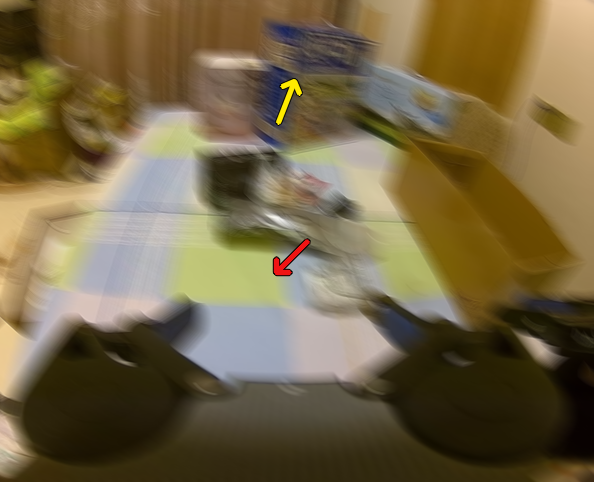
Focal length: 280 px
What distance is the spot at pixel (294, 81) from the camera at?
49.4 cm, roughly.
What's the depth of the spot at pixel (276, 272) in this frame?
It's roughly 37.4 cm from the lens.
